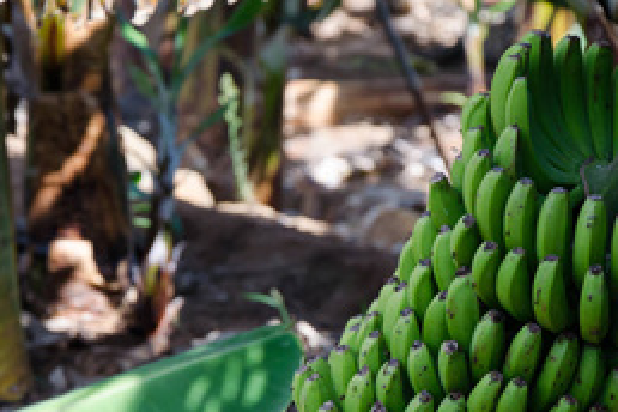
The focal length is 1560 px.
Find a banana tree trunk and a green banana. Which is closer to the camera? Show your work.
Banana tree trunk: at (77, 159), depth ~ 384.7 cm
Green banana: at (600, 97), depth ~ 192.4 cm
Depths: 192.4 < 384.7
Closer: green banana
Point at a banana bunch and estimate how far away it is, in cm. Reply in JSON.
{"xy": [556, 303], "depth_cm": 174.8}
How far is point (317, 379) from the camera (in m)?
1.880
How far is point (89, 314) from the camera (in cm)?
391.0
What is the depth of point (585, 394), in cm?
177.1
